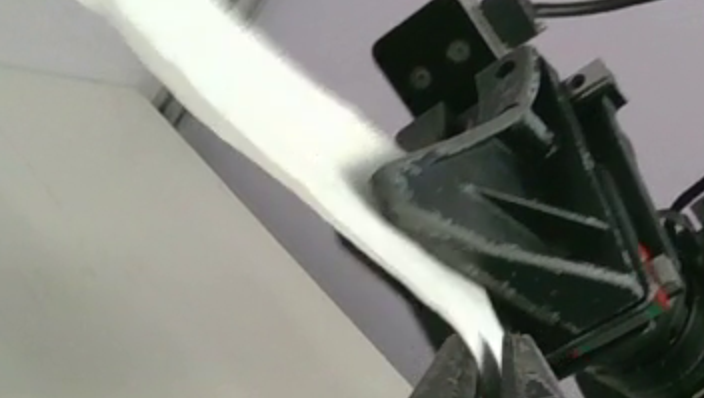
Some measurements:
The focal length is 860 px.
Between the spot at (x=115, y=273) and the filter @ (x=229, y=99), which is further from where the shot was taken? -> spot at (x=115, y=273)
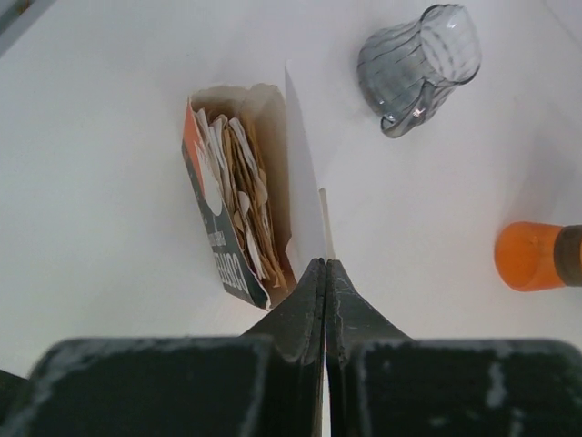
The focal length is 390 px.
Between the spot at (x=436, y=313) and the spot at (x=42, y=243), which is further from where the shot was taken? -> spot at (x=436, y=313)
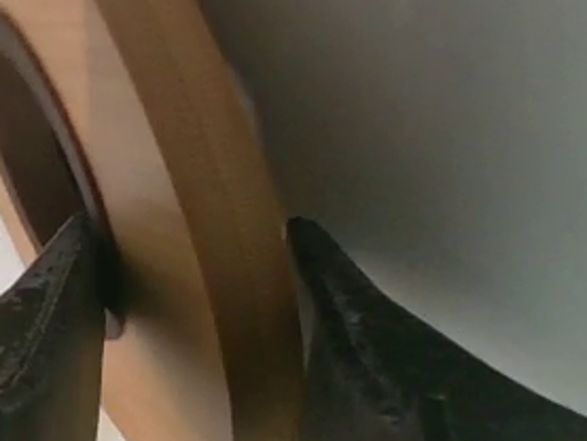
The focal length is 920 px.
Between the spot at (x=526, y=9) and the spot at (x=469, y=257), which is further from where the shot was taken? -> spot at (x=469, y=257)
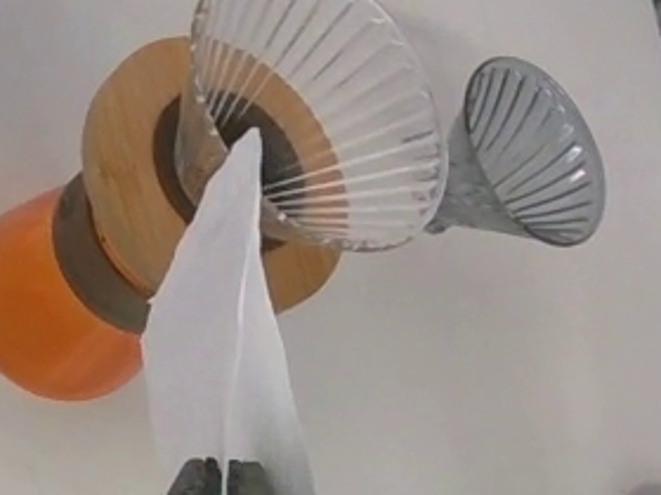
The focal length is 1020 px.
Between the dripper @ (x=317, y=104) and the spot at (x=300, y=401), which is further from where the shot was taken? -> spot at (x=300, y=401)
